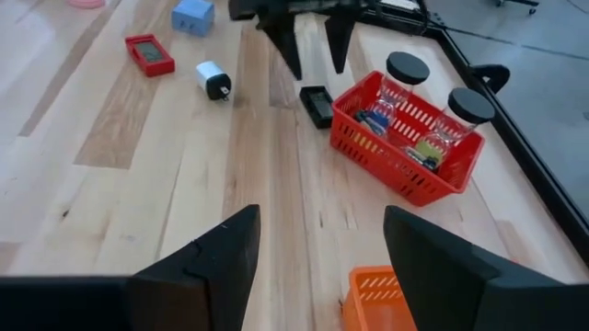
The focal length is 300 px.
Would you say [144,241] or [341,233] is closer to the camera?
[144,241]

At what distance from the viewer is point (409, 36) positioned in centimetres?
60.8

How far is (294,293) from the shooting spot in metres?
0.240

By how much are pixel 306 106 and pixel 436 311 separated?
32.9cm

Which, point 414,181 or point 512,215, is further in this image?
point 512,215

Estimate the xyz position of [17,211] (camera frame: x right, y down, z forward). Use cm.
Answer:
(-21.4, 3.4, 22.9)

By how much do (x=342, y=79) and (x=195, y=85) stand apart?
213 millimetres

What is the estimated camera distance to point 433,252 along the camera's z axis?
0.074m

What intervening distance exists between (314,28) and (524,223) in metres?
0.432

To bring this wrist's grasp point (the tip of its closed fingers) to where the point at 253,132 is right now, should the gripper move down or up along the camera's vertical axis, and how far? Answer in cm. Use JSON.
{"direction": "up", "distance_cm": 5.7}

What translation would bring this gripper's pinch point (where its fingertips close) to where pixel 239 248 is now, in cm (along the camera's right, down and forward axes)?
(-2.5, 0.3, -3.0)

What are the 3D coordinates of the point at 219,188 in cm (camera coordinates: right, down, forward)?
(-7.2, 2.0, 28.4)

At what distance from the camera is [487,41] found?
3092 mm

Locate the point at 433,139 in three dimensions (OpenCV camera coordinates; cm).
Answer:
(15.6, -3.1, 33.5)

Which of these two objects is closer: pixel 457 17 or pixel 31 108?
pixel 31 108

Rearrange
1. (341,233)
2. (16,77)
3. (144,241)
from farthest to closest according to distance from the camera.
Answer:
(16,77), (341,233), (144,241)

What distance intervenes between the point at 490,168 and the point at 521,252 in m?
0.121

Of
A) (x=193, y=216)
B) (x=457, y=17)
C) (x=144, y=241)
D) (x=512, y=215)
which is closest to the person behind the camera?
(x=144, y=241)

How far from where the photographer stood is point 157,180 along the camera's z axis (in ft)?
0.897

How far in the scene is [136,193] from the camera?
261 mm

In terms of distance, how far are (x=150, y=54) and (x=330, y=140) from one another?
0.795 ft

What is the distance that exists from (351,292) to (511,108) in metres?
2.771

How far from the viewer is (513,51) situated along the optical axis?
3078mm

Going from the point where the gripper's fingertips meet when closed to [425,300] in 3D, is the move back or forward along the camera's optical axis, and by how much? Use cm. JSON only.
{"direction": "back", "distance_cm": 3.0}

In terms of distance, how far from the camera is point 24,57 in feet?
1.071

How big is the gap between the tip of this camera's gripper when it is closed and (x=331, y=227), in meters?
0.184

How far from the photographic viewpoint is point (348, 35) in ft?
1.171
